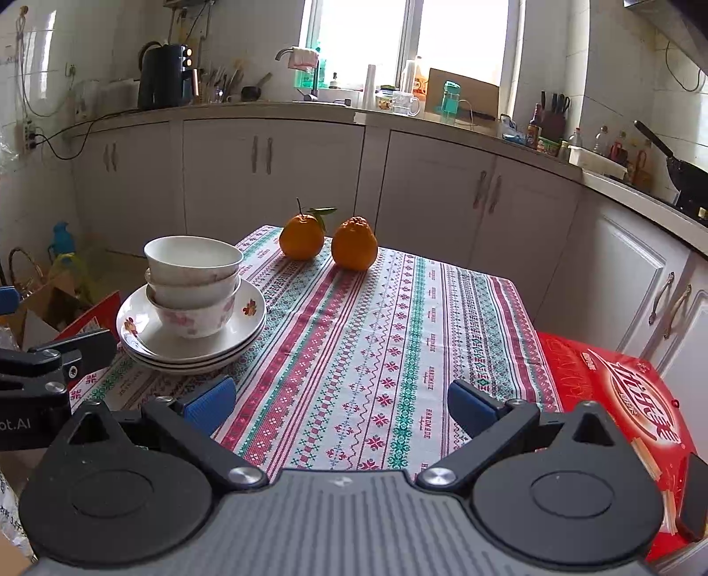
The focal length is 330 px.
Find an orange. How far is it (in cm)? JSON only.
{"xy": [355, 247], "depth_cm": 54.1}
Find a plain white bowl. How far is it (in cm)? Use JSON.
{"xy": [202, 294], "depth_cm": 30.1}
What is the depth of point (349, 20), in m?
1.234
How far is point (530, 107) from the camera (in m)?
1.212
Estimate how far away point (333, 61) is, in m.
1.358
